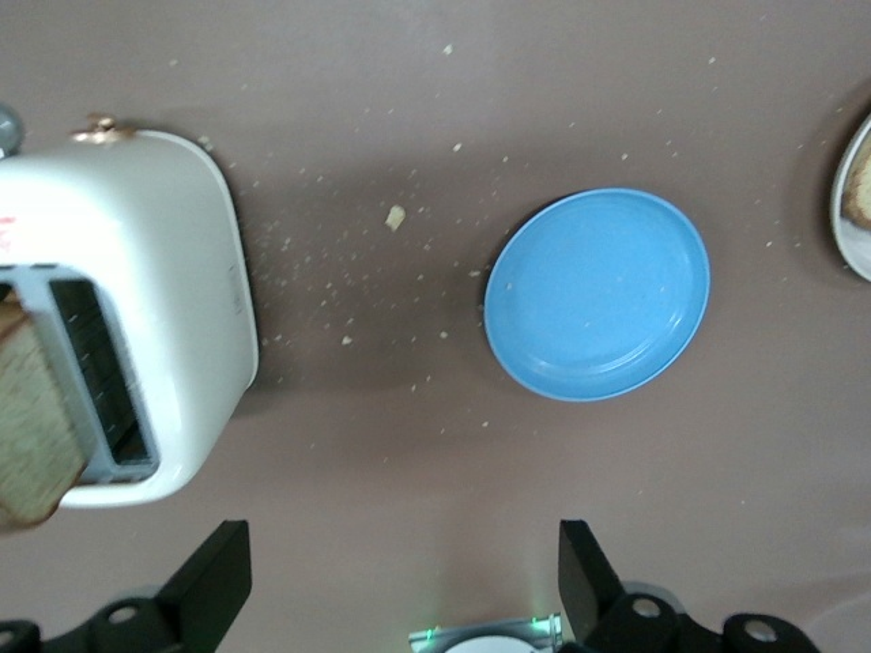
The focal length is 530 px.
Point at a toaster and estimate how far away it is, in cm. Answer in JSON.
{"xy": [123, 259], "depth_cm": 28.1}
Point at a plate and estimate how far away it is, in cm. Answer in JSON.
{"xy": [600, 286], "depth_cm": 46.9}
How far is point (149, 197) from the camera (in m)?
0.30
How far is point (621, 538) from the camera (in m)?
0.61
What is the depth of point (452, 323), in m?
0.48
